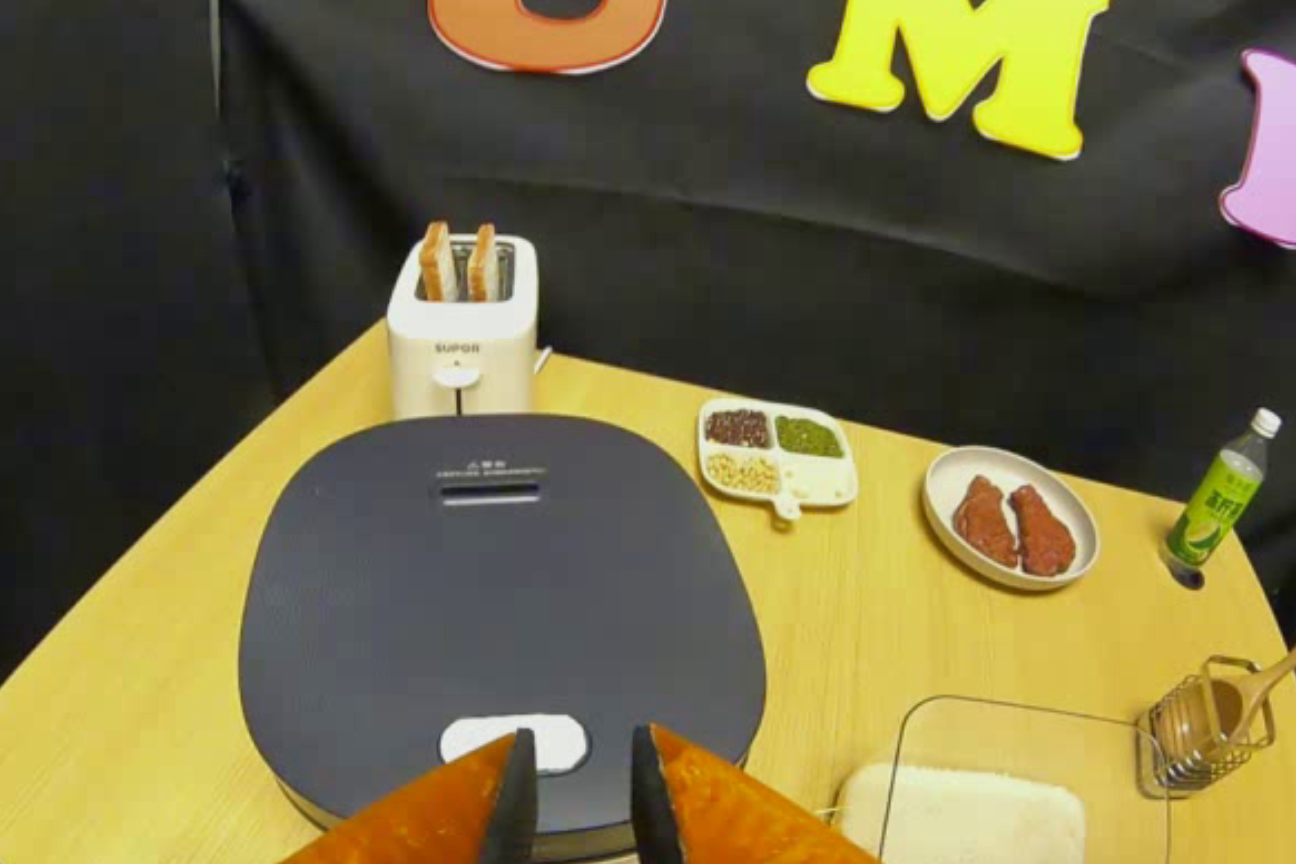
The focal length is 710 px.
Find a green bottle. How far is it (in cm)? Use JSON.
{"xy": [1219, 502], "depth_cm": 50.5}
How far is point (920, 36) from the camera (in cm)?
59.9
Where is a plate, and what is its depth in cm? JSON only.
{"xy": [972, 457], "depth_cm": 66.5}
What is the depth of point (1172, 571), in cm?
55.9
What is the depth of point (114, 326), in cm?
71.0
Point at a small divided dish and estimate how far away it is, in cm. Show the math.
Location: (773, 475)
Edges: (697, 452), (856, 469)
Size in pixels = sqrt((856 - 697)^2 + (469 - 452)^2) = 160 px
Physical size: about 15.3 cm
Depth = focal length * physical size / size in pixels = 710 * 15.3 / 160 = 67.9 cm
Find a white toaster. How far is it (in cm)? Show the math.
Location: (457, 341)
Edges: (389, 331), (535, 321)
Size in pixels = sqrt((535 - 389)^2 + (331 - 321)^2) = 146 px
Physical size: about 11.0 cm
Depth = focal length * physical size / size in pixels = 710 * 11.0 / 146 = 53.5 cm
